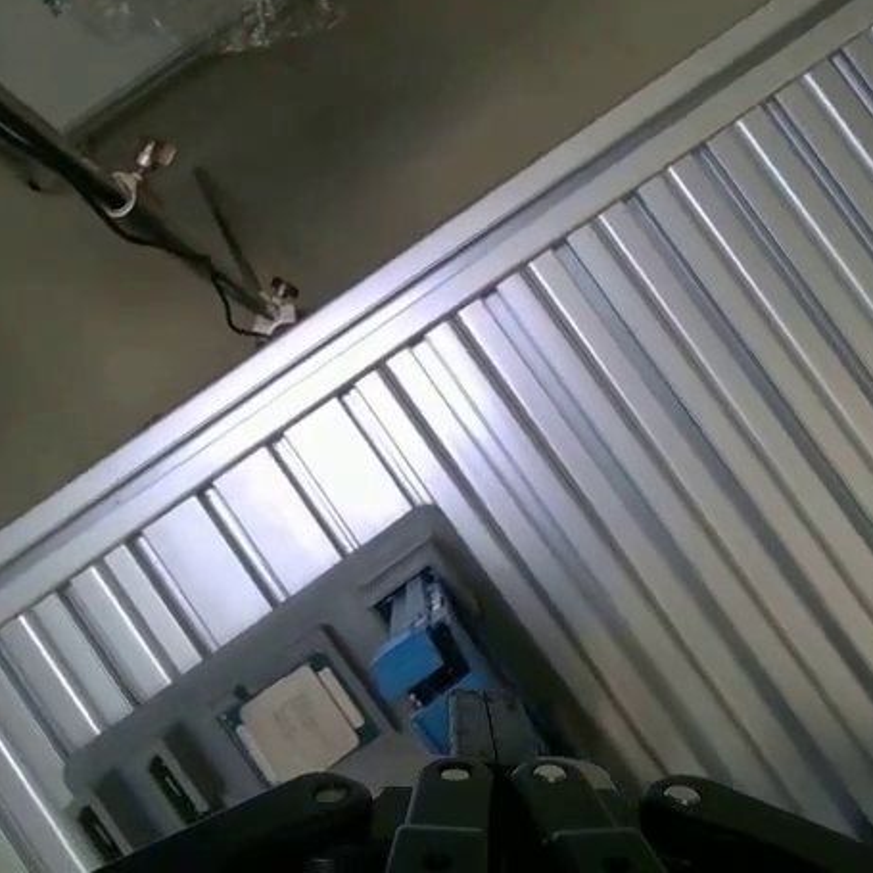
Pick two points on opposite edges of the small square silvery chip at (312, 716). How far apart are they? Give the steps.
Real span ≈ 4.9 cm
Edge pixels: (252, 757), (348, 693)
Apparent span = √((348 - 252)² + (757 - 693)²) = 115 px
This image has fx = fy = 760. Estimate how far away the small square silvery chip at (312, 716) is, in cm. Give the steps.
Distance from the camera = focal length × real span / apparent span = 760 × 4.9 / 115 = 32.4 cm
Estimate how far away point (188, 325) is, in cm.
121.2
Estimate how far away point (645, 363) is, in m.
0.350
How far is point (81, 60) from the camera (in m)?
1.086
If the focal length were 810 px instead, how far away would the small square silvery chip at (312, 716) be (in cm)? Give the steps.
Distance from the camera = focal length × real span / apparent span = 810 × 4.9 / 115 = 34.5 cm
